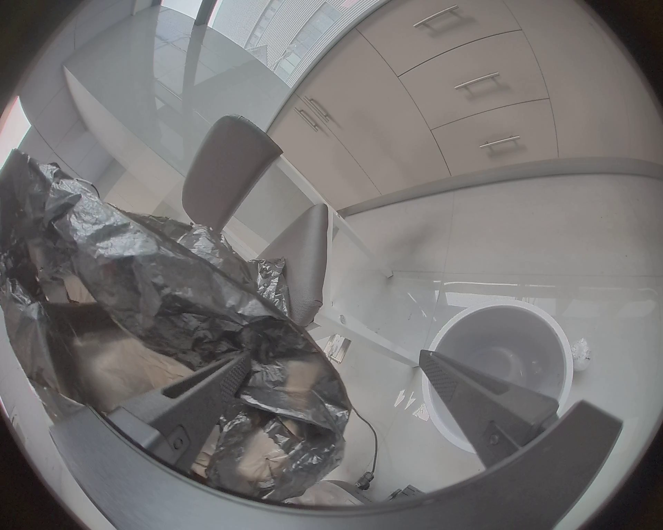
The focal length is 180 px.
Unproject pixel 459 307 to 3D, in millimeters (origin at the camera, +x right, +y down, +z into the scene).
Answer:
(390, 128, 467)

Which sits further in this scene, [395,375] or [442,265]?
[442,265]

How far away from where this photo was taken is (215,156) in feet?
1.282

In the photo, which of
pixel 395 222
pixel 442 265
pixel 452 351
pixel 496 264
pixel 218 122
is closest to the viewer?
pixel 452 351

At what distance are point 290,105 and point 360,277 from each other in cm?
87.5

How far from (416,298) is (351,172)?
69.2 cm

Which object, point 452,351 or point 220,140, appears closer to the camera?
point 452,351

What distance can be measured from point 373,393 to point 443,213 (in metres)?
0.769

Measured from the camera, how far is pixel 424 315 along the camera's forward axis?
0.538 metres

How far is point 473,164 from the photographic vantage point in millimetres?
523

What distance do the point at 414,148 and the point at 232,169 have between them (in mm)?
668

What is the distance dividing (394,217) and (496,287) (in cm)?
62.8

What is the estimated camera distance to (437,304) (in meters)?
0.525

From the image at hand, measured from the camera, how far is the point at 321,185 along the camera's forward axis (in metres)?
1.052

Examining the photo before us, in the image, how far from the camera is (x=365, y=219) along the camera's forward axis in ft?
3.645

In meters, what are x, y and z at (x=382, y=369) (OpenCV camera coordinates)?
(0.165, 0.339, 0.522)

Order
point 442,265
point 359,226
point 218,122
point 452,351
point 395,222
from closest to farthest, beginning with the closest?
1. point 452,351
2. point 218,122
3. point 442,265
4. point 395,222
5. point 359,226

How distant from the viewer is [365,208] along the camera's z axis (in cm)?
115.2

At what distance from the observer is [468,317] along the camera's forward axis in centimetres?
24.7

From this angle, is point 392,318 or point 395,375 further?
point 392,318

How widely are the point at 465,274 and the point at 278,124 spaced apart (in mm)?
1067

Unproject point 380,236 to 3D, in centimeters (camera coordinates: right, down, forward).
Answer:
(25.6, -15.7, 92.7)

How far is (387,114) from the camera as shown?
0.530 m
